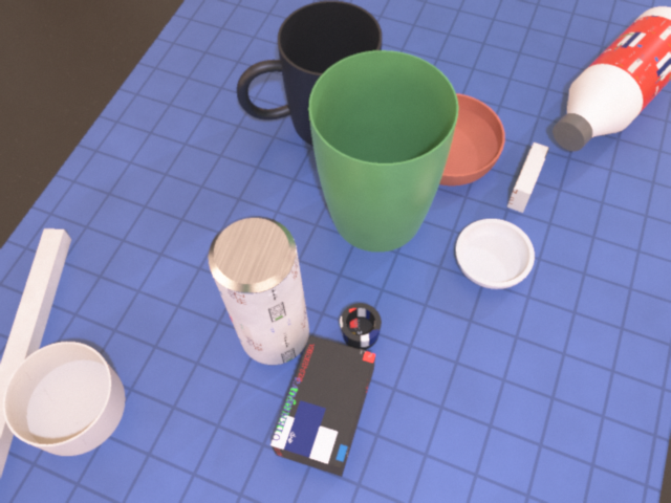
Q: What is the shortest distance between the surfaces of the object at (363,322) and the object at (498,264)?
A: 0.078 m
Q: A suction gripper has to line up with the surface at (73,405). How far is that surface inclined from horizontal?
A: 0°
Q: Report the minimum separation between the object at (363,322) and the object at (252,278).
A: 0.024 m
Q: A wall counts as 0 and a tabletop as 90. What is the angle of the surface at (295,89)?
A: 1°
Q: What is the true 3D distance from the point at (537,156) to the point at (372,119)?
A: 0.143 m
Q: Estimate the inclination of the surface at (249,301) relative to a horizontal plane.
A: 90°
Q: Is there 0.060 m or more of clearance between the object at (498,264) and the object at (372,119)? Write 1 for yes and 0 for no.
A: 0
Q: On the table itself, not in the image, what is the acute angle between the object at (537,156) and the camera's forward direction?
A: 28°
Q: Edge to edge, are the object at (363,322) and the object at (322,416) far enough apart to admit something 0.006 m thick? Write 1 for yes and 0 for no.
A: 1
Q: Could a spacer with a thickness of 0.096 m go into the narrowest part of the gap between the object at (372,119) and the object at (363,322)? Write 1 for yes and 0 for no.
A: 0
